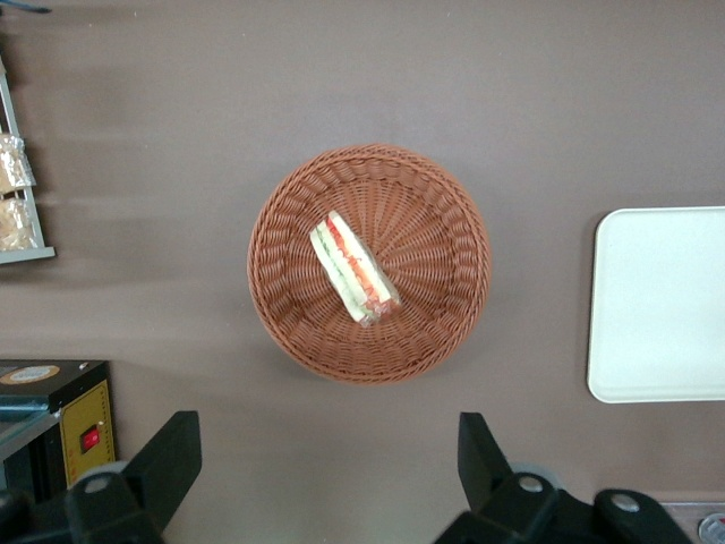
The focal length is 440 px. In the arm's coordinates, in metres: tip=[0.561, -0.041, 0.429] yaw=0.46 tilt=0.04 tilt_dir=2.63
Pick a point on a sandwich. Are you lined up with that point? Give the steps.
Sandwich: at (354, 271)
Going straight down, the gripper lands at: (358, 287)
Error right in the picture ≈ -0.005 m
Error up in the picture ≈ 0.015 m
Picture right, in the arm's axes = (cos(yaw), sin(yaw)) = (cos(0.46), sin(0.46)) = (0.896, 0.444)
Picture up, in the arm's axes = (-sin(yaw), cos(yaw)) = (-0.444, 0.896)
Move = error right × picture right + error up × picture up = -0.005 × (0.896, 0.444) + 0.015 × (-0.444, 0.896) = (-0.011, 0.011) m
Goal = tip + move = (0.561, -0.041) + (-0.011, 0.011) = (0.550, -0.030) m
Distance to move = √((-0.011)² + 0.011²) = 0.016 m
Lined up (within 0.02 m)? 0.016 < 0.02, so yes
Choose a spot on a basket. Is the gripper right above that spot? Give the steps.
Basket: at (453, 227)
Going straight down, the gripper lands at: (358, 287)
Error right in the picture ≈ 0.116 m
Error up in the picture ≈ 0.061 m
Picture right, in the arm's axes = (cos(yaw), sin(yaw)) = (cos(0.46), sin(0.46)) = (0.896, 0.444)
Picture up, in the arm's axes = (-sin(yaw), cos(yaw)) = (-0.444, 0.896)
Move = error right × picture right + error up × picture up = 0.116 × (0.896, 0.444) + 0.061 × (-0.444, 0.896) = (0.077, 0.106) m
Goal = tip + move = (0.561, -0.041) + (0.077, 0.106) = (0.638, 0.065) m
Distance to move = √(0.077² + 0.106²) = 0.131 m
Lined up (within 0.02 m)? 0.131 ≥ 0.02, so no
